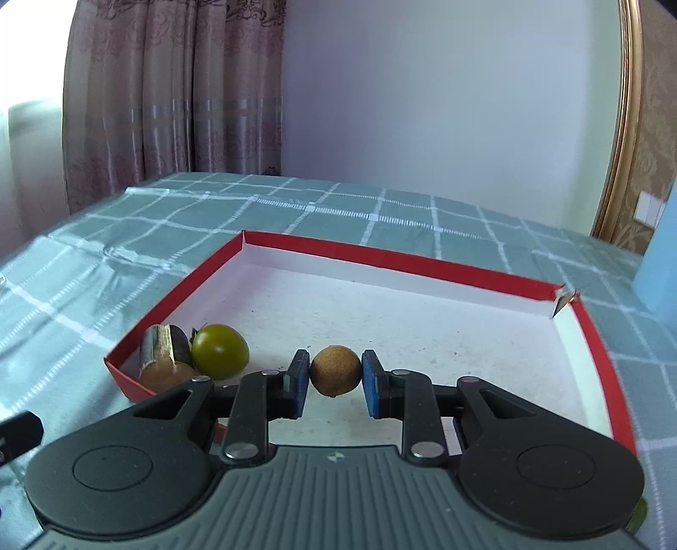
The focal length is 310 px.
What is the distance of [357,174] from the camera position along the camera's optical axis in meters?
1.142

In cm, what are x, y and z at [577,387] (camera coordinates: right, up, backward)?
(18.8, -8.2, -18.2)

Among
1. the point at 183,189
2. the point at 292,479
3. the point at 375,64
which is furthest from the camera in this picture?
the point at 375,64

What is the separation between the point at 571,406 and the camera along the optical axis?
0.169 m

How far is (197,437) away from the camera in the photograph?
0.213 ft

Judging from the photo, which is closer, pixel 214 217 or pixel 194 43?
pixel 214 217

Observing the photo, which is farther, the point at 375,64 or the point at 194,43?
the point at 375,64

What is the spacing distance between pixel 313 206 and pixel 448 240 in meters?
0.195

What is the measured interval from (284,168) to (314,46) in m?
0.536

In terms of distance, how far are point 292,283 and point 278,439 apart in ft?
0.492

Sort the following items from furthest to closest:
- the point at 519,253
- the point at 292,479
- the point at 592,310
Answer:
the point at 519,253 → the point at 592,310 → the point at 292,479

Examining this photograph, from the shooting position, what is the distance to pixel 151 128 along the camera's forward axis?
700 millimetres

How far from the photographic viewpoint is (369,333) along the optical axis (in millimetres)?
229

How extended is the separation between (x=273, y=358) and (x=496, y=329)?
0.179 meters

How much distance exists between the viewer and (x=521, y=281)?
25.3 cm

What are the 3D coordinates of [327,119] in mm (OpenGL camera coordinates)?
(-26, 612, -1092)

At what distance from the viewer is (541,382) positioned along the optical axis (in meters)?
0.190

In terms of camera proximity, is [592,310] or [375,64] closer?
[592,310]

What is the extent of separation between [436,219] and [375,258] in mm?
227

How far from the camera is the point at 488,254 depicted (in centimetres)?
36.9

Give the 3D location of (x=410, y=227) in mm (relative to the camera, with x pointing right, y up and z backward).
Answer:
(102, 73, -416)

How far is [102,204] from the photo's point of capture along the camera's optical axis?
0.459 meters

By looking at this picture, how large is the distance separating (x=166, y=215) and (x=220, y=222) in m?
0.097
